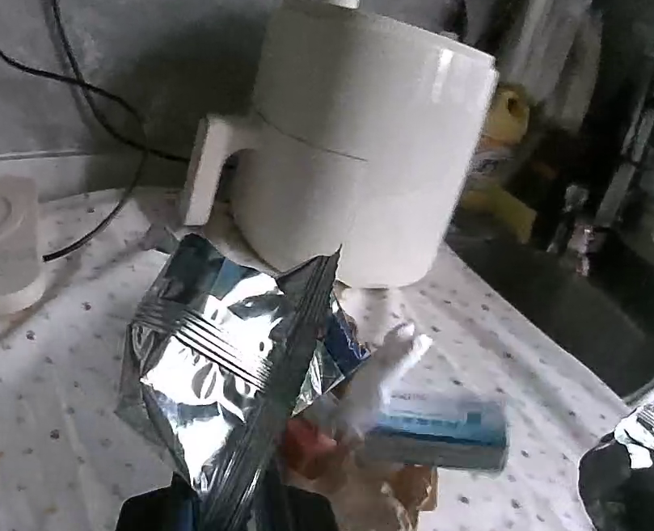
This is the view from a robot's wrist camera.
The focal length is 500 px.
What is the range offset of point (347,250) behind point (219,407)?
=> 35.5 centimeters
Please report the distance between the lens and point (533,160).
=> 86.0 centimeters
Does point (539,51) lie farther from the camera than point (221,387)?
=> Yes
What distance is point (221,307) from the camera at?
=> 10.4 centimeters
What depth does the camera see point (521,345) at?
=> 48.4 centimeters
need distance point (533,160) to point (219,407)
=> 89.8 centimeters
